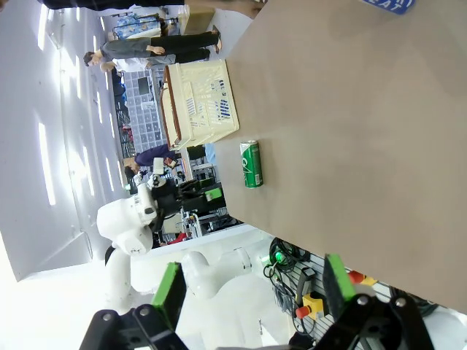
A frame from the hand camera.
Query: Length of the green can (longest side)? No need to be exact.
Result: At its longest, the green can measures roughly 13 cm.
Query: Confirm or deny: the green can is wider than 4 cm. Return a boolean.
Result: true
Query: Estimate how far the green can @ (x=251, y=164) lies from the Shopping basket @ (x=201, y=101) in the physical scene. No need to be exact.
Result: The vector from the Shopping basket to the green can has a length of 26 cm.
